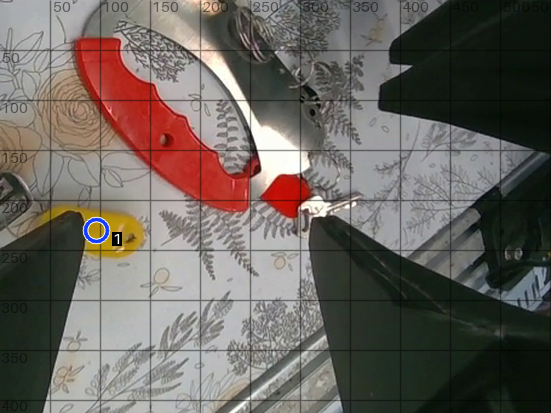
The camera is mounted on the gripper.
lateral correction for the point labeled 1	left
